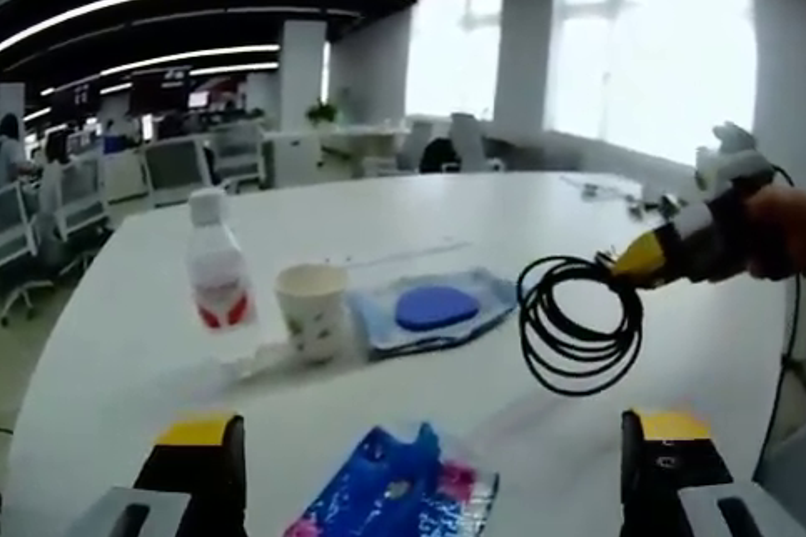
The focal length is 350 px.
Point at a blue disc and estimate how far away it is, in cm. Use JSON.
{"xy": [431, 309], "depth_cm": 41.5}
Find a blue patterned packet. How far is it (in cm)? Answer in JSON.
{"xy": [391, 519], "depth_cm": 17.9}
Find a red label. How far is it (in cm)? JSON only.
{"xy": [237, 311], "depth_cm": 26.9}
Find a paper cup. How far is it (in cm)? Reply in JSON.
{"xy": [316, 312], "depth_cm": 30.4}
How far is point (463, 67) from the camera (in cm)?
347.1
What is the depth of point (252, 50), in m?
4.813
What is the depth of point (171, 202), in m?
1.689
